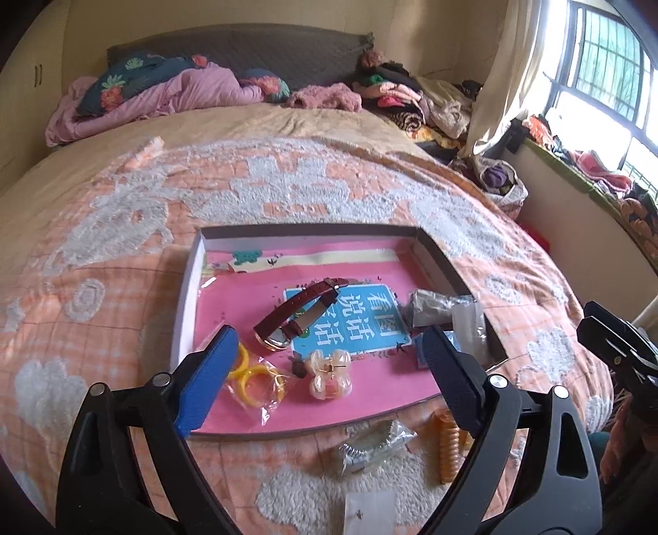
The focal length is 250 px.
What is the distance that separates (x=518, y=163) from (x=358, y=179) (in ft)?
5.378

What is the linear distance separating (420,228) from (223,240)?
0.268m

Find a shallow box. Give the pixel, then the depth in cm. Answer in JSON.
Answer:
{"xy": [436, 255], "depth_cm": 32.0}

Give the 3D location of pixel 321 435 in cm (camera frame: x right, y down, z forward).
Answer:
(-0.6, 13.8, 16.8)

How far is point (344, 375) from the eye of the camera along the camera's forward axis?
181 millimetres

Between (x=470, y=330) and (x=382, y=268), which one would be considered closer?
(x=470, y=330)

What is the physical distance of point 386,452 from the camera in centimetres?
15.0

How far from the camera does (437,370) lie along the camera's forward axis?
91 mm

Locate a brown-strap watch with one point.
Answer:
[300,315]

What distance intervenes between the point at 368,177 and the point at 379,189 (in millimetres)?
64

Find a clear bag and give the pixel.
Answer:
(255, 381)

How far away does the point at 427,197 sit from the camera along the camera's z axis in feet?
1.734

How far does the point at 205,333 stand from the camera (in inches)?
8.38

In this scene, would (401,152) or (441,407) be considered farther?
(401,152)

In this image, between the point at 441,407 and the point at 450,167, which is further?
the point at 450,167

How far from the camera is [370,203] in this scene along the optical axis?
0.451m

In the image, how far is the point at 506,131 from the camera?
1331 millimetres

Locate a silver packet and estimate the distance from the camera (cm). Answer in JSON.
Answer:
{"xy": [430, 307], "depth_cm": 24.5}

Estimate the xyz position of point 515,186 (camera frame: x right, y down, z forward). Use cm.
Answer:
(113.9, -46.3, 118.7)

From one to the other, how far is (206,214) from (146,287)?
15.3 cm

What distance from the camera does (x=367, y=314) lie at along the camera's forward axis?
25.9cm
